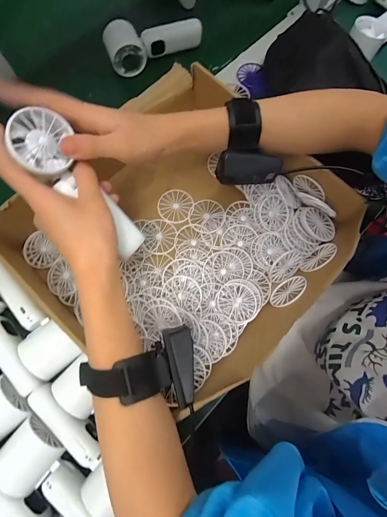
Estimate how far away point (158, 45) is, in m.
0.454
